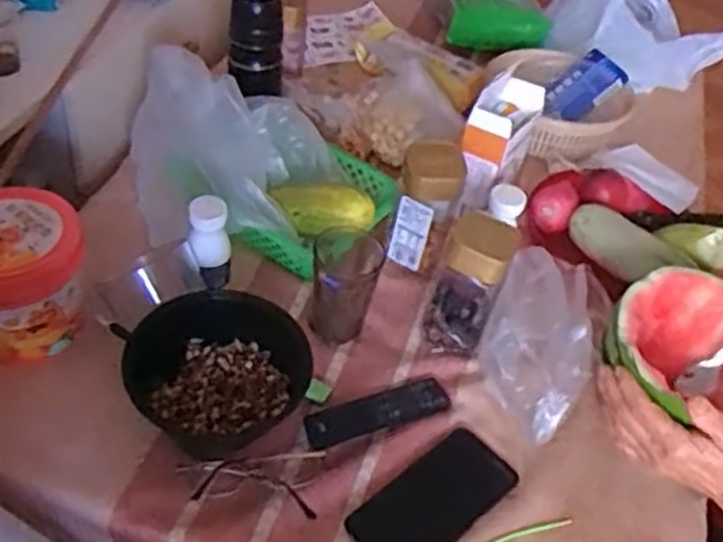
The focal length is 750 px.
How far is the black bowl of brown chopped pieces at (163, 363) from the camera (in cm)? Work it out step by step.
Edge pixels: (120, 372), (313, 372)
Actual size ≈ 18.4 cm
Apparent size = 313 - 120 = 193 px
Depth = focal length · actual size / apparent size = 750 · 18.4 / 193 = 71.5 cm
